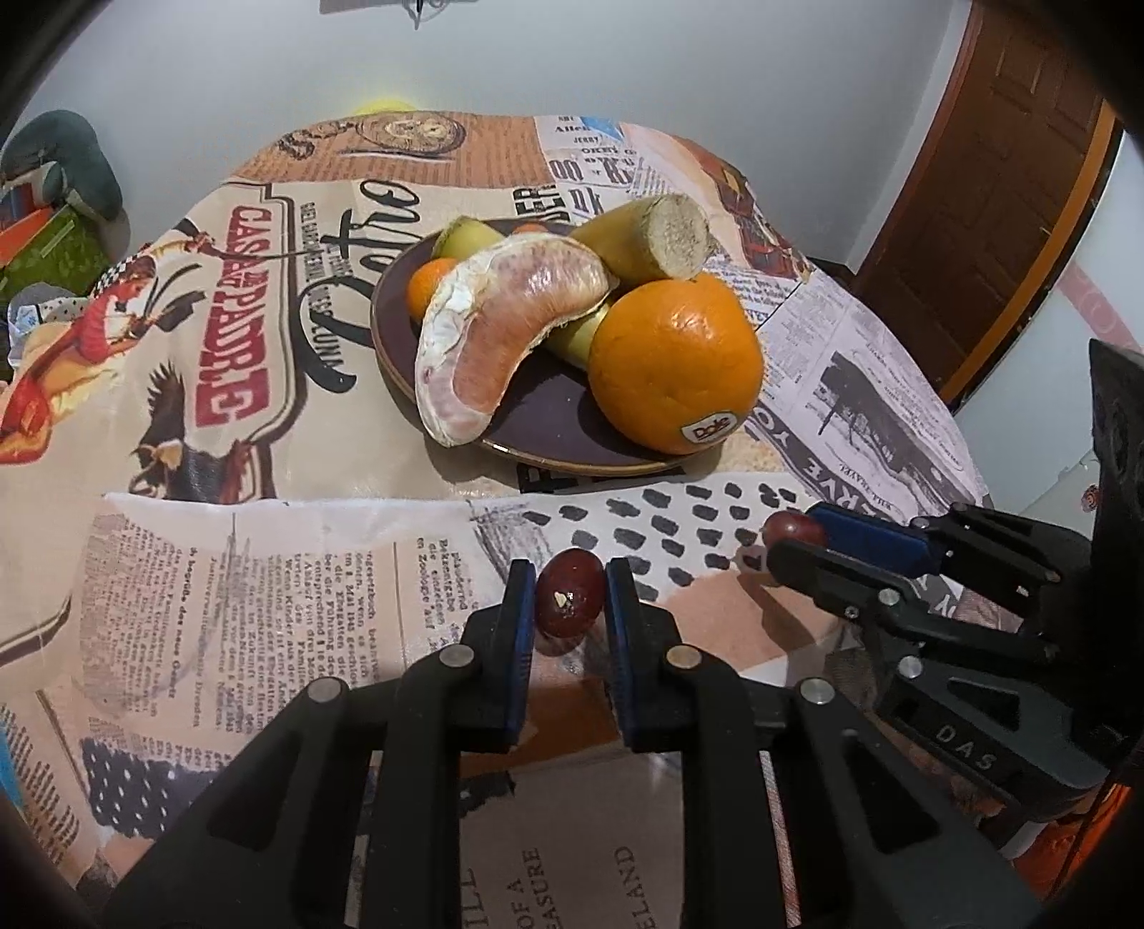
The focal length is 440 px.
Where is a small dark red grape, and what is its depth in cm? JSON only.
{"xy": [570, 585], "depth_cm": 11.0}
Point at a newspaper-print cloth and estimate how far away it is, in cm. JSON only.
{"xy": [216, 369], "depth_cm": 15.7}
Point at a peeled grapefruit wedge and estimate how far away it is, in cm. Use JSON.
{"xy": [494, 308], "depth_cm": 15.5}
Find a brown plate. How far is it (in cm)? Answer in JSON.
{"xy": [550, 421], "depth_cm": 18.1}
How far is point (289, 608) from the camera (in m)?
0.121
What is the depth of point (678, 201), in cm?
14.2
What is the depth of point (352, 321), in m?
0.193
